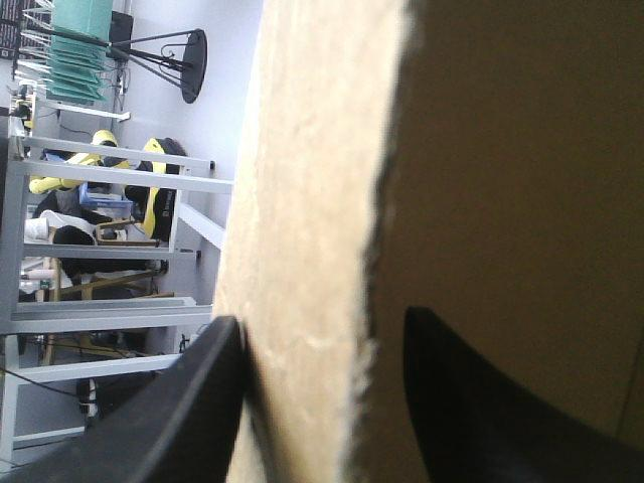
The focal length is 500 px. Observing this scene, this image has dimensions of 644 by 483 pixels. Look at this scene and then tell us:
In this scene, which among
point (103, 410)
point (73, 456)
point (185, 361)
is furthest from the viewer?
point (103, 410)

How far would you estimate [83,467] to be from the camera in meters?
0.06

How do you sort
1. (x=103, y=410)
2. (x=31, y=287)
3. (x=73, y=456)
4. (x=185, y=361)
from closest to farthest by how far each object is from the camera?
(x=73, y=456) → (x=185, y=361) → (x=103, y=410) → (x=31, y=287)

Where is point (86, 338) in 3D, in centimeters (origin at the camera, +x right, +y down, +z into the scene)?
(-167.3, 87.8, 361.8)

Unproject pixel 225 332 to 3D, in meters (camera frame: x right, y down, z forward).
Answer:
(-0.019, 0.024, 0.104)

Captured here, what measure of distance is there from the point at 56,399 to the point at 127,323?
822 millimetres

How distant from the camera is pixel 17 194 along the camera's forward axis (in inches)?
73.25

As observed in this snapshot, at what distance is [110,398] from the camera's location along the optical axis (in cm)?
245.8

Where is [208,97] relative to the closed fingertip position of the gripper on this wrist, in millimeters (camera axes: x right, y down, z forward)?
(-775, -880, 3408)

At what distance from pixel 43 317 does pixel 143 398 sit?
232.8 cm

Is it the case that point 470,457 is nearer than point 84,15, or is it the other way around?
point 470,457

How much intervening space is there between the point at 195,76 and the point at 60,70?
3.019ft

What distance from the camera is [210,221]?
317.3cm

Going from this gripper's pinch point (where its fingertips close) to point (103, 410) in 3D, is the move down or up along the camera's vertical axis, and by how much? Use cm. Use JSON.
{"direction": "down", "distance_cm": 90.6}

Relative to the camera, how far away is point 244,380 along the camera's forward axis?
115mm

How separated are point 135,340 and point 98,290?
487 mm

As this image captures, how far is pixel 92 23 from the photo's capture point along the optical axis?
352.8cm

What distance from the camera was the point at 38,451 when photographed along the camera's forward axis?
2636 millimetres

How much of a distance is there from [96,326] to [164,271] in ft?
6.48

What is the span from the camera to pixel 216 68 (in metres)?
3.43

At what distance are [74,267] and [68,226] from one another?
1.307 ft

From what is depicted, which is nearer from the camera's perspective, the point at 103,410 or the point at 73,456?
the point at 73,456

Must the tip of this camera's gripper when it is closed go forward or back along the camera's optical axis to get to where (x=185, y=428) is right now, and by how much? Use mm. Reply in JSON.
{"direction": "back", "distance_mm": 46}

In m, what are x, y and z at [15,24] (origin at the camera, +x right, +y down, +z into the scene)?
(-2.091, -1.332, 3.474)

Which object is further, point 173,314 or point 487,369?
point 173,314

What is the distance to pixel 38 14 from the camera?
3.51 m

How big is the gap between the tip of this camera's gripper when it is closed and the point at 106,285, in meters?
4.07
